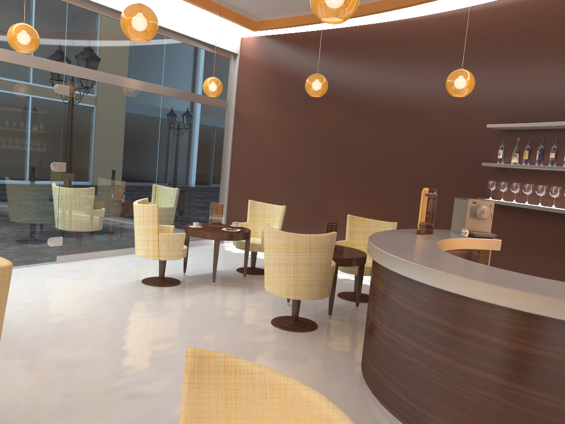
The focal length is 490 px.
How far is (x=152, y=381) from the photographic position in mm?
3471

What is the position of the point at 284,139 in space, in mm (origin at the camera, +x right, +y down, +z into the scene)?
(33, -1247, 8408)

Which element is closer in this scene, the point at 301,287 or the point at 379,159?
the point at 301,287

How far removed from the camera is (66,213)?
6.63m

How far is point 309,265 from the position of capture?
457 centimetres

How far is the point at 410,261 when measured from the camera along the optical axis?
2.95 meters

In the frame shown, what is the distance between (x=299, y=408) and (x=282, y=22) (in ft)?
25.2

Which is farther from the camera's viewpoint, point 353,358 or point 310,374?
point 353,358

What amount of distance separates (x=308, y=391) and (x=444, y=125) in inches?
226

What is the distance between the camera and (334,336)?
4.74 m

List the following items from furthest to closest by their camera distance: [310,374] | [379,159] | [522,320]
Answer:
[379,159], [310,374], [522,320]

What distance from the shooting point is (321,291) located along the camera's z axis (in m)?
4.69

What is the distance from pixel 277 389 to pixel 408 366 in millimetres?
1784

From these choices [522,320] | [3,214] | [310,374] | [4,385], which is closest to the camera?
[522,320]

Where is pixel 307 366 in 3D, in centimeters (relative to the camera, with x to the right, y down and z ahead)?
(20, 126, 397)

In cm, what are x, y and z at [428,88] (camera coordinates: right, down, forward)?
(199, -169, 669)

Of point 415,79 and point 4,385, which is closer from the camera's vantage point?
point 4,385

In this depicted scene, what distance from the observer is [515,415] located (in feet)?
8.20

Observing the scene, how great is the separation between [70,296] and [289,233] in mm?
2543

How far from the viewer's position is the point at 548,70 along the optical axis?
532cm

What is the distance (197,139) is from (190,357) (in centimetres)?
723

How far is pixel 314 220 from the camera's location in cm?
808

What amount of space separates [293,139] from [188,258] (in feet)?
8.67
